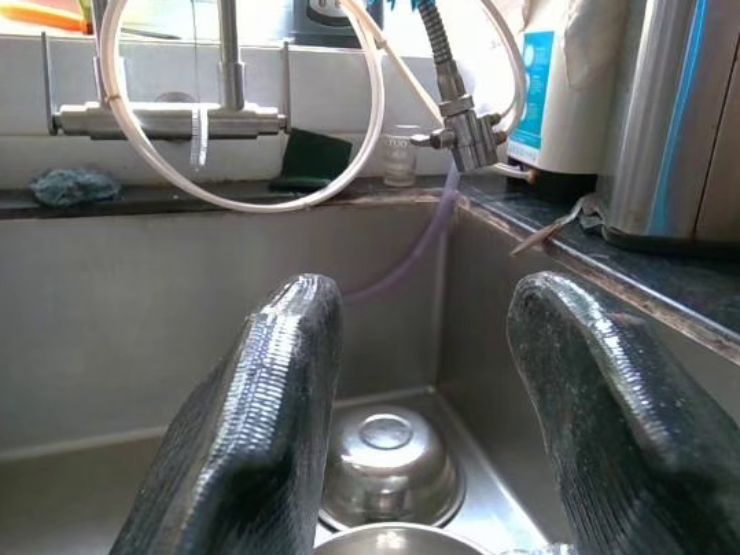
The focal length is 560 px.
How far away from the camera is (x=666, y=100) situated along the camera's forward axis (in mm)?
351

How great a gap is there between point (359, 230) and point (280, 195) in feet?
0.269

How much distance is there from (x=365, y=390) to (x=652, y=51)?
412 millimetres

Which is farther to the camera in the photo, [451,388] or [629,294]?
[451,388]

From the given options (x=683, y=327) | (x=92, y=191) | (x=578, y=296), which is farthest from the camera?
(x=92, y=191)

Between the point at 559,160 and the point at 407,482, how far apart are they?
30.8 centimetres

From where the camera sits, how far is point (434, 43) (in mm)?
378

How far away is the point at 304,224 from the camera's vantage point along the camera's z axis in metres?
0.513

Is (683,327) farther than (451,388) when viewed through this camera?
No

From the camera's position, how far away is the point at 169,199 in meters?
0.475

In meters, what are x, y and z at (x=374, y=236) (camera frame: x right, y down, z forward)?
(0.004, -0.039, 0.538)

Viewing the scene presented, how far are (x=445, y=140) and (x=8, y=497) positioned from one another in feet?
1.489

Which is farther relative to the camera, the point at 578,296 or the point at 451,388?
the point at 451,388

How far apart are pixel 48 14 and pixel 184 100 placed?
13.2 centimetres

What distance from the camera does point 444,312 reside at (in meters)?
0.573

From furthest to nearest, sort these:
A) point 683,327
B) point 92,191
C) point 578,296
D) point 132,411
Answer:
point 132,411
point 92,191
point 683,327
point 578,296

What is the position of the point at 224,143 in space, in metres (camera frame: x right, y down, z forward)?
(-0.135, -0.124, 0.512)

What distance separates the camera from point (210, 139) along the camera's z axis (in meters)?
0.479

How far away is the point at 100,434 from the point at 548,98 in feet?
1.675

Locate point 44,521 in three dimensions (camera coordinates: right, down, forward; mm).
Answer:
(-256, 192, 450)

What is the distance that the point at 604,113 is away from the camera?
439 millimetres

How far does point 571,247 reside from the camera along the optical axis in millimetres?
388

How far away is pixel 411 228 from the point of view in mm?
546
